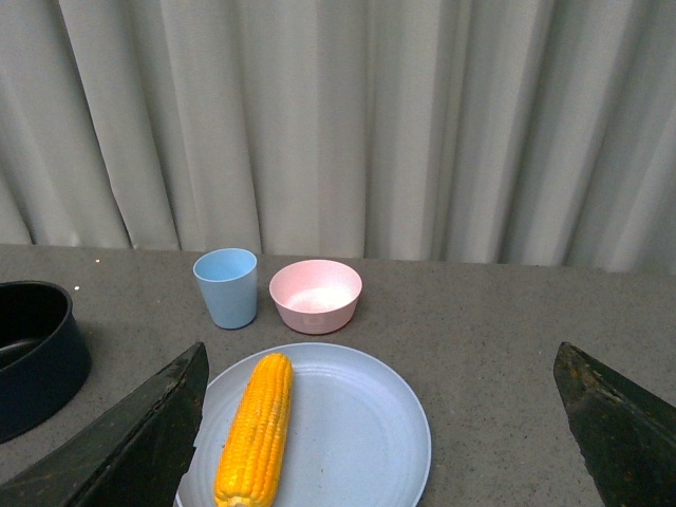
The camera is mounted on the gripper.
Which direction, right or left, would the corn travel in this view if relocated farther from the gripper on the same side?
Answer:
left
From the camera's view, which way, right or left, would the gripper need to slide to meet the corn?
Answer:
left
